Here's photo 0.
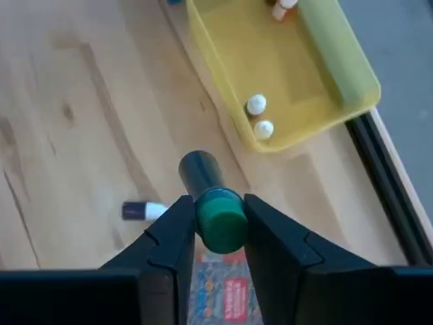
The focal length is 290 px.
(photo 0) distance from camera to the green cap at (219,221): 9 centimeters.
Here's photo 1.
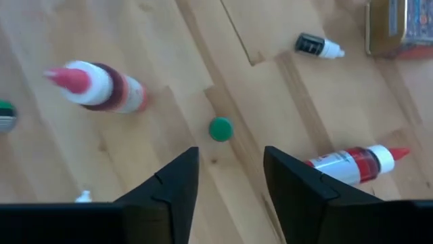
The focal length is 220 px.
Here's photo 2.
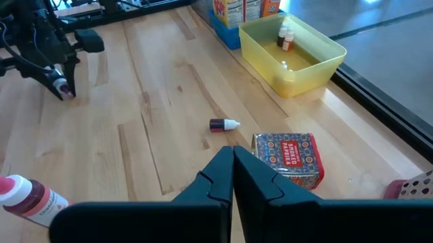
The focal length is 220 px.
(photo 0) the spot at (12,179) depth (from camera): 29 centimeters.
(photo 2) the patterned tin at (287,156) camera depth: 28 centimeters.
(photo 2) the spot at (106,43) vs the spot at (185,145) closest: The spot at (185,145).
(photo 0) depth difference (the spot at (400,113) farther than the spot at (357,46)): 97 centimeters.
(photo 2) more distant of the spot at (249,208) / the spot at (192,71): The spot at (192,71).
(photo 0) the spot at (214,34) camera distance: 33 centimeters.
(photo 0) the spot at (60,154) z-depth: 30 centimeters.
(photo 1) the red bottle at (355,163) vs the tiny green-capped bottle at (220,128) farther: The red bottle.
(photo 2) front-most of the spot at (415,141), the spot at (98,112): The spot at (415,141).
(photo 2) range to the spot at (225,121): 35 centimeters.
